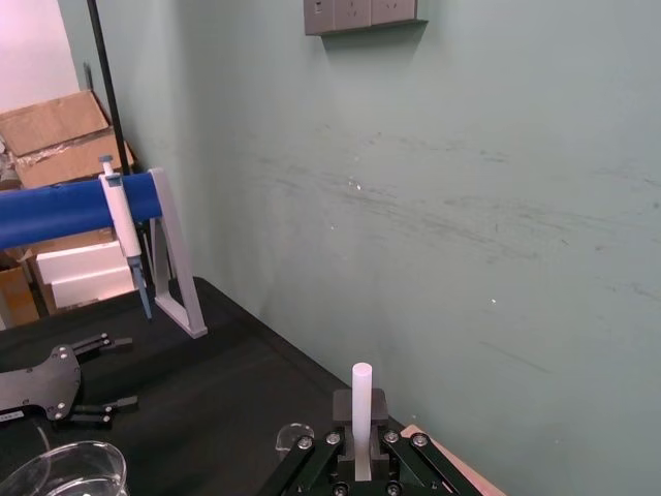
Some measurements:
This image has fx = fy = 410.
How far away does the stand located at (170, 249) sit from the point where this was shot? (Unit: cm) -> 65.7
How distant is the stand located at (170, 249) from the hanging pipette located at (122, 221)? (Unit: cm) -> 9.3
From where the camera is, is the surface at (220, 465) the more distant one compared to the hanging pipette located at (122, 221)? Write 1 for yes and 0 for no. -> 0
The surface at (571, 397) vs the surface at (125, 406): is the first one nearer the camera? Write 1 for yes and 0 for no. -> 0
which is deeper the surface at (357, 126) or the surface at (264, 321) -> surface at (264, 321)
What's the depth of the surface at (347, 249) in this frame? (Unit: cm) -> 93.6
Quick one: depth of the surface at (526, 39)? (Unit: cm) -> 53.9
